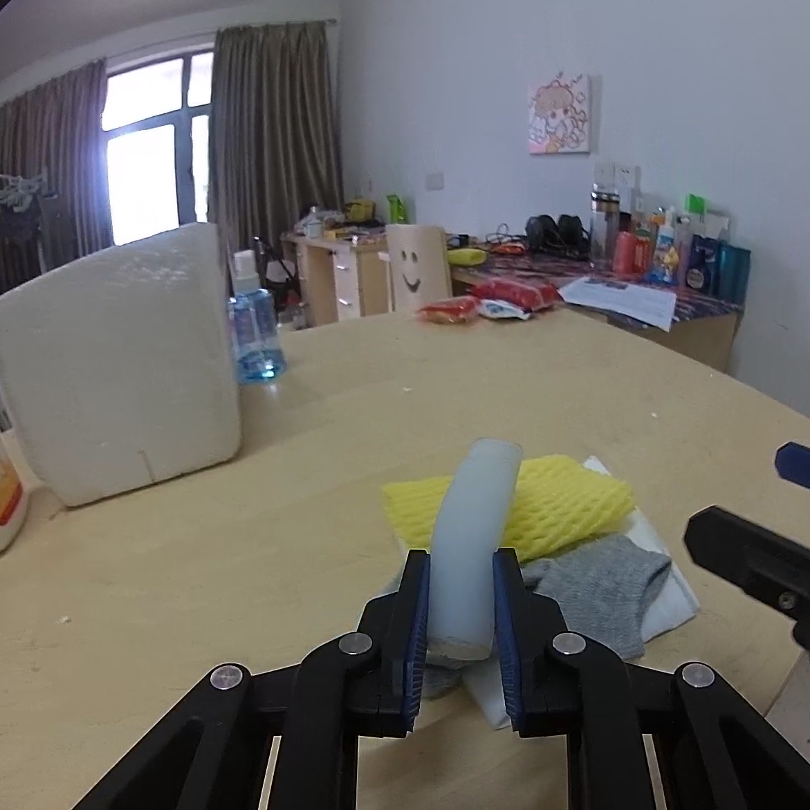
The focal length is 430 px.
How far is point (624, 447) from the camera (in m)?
0.288
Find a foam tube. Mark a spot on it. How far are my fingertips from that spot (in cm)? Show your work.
Where the fingertips would meet: at (459, 562), depth ~ 13.1 cm
Foam tube: at (474, 523), depth ~ 12.4 cm
Ahead = object depth - fingertip depth = 12.4 - 13.1 = -0.7 cm
Right of the fingertips ~ 0.4 cm
Down from the fingertips ~ -1.4 cm
Distance = sqrt(ahead**2 + right**2 + down**2) = sqrt((-0.7)**2 + 0.4**2 + (-1.4)**2) = 1.6 cm
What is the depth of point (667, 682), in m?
0.067
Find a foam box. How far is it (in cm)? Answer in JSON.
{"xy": [111, 364], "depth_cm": 18.9}
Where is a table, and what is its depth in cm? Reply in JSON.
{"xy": [180, 572], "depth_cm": 18.3}
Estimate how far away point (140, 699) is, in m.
0.119
